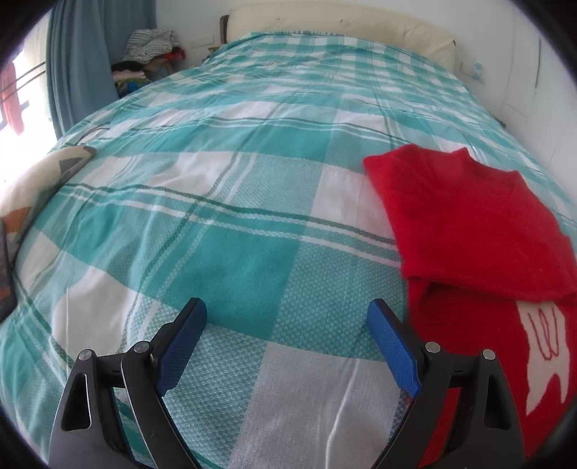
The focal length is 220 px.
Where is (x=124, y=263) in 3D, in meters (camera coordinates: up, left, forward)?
(-0.019, 0.127, 0.143)

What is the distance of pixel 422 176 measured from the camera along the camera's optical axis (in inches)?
7.34

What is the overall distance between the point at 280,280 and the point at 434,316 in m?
0.100

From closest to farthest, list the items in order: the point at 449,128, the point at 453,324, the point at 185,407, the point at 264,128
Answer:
the point at 185,407
the point at 453,324
the point at 264,128
the point at 449,128

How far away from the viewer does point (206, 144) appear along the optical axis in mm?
247

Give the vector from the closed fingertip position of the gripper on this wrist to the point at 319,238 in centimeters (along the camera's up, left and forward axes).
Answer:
(3.6, -2.4, 2.4)

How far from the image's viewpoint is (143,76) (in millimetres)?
1170

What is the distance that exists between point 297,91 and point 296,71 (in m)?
0.380

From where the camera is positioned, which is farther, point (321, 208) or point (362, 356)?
point (321, 208)

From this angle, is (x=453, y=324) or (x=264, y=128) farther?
(x=264, y=128)

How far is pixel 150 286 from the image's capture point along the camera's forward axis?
0.422 ft

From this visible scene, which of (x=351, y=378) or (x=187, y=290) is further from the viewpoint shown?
(x=187, y=290)

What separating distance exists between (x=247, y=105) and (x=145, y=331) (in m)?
0.356

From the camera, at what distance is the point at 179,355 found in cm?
7.7

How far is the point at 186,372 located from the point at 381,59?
4.775ft

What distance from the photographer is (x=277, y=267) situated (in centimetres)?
13.9

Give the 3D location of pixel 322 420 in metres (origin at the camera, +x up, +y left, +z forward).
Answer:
(-0.086, -0.018, 0.080)

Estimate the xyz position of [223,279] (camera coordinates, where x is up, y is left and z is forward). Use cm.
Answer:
(-2.4, 3.8, 13.3)

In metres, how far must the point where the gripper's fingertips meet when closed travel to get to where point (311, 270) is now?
0.024

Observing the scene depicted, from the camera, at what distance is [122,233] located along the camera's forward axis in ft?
0.530

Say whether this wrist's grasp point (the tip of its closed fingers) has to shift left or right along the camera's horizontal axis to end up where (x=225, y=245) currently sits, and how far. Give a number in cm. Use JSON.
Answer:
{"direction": "left", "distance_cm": 4.1}

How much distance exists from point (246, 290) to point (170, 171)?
0.576 feet

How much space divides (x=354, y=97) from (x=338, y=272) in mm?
425

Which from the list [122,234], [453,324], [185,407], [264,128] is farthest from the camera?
[264,128]

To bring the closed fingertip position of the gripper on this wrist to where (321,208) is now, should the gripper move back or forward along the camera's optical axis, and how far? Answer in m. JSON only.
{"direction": "forward", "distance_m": 0.045}

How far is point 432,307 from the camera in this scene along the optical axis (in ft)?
0.368

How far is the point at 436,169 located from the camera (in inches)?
7.79
